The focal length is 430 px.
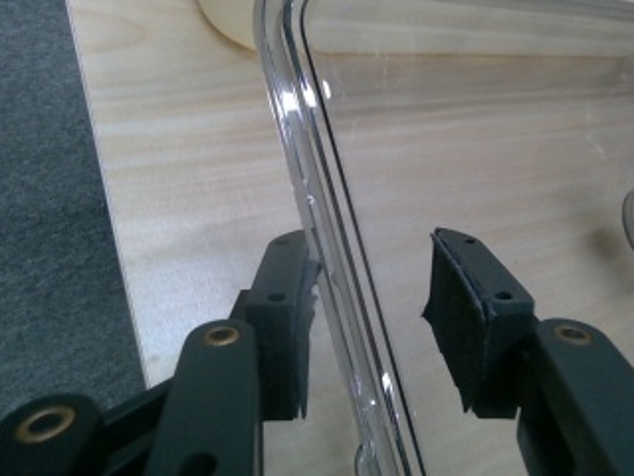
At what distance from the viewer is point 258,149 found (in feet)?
0.477

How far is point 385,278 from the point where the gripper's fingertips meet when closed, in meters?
0.018

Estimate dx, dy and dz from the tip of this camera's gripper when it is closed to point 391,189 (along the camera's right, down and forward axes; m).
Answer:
(0.014, -0.025, 0.046)

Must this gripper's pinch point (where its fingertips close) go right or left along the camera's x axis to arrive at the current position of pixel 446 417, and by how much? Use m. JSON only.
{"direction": "right", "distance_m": 0.019}

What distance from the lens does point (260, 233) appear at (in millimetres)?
132

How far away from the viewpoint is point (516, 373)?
0.076 metres

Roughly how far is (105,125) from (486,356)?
4.85 inches

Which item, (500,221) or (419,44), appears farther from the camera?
(419,44)

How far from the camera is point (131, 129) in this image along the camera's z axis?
13.4cm

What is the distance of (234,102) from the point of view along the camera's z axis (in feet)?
0.495

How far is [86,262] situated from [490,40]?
28.57 inches

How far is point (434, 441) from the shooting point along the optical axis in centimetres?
10.1

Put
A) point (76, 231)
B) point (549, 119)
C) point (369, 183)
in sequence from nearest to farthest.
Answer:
point (369, 183) < point (549, 119) < point (76, 231)

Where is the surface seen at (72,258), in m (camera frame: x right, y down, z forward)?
(-0.411, 0.035, 0.734)

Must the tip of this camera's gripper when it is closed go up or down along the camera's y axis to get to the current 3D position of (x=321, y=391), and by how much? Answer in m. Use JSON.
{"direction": "down", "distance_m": 0.027}

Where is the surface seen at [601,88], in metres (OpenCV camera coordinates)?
(0.166, -0.087, 0.243)

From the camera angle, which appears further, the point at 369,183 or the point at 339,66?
the point at 339,66

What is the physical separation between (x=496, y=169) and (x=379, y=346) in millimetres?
112

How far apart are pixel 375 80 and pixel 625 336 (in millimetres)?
145

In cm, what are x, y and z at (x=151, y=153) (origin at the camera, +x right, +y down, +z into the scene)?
(-5.0, -2.6, 13.3)

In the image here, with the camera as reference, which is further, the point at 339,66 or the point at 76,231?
the point at 76,231

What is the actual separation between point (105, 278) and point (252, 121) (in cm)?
68.5

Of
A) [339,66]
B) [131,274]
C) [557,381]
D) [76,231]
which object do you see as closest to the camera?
[557,381]

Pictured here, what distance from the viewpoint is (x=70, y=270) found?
0.725m

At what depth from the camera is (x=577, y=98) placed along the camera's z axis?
23.0 centimetres

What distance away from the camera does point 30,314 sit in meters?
0.681

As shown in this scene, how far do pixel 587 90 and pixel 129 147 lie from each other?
9.51 inches
